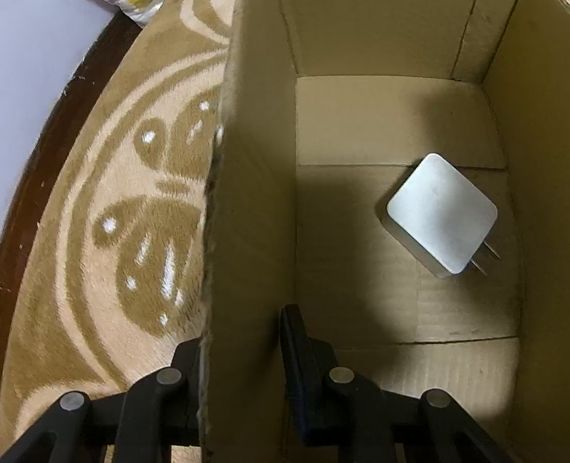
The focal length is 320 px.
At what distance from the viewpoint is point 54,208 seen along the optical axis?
0.238m

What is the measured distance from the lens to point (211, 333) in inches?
2.60

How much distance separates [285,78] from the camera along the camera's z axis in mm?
156

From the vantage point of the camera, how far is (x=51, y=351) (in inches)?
7.74

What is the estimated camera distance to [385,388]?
147mm

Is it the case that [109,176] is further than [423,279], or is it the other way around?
[109,176]

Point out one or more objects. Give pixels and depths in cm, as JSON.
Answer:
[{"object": "cardboard box", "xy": [386, 25], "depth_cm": 14.8}, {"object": "white charger", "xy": [440, 214], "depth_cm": 14.6}]

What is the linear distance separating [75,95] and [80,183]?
0.906 meters

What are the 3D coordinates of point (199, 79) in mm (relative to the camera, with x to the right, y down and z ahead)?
(-69, -128, 239)

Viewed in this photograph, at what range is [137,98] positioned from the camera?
0.815 ft

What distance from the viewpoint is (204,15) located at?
0.266 meters

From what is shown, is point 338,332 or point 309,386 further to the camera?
point 338,332

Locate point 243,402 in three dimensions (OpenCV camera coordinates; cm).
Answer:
(-1.1, 5.0, 8.4)

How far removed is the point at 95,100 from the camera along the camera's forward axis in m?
0.922

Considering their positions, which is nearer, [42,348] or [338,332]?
[338,332]

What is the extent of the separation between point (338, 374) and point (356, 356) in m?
0.084

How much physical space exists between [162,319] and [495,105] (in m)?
0.264

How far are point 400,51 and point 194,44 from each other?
7.49 inches
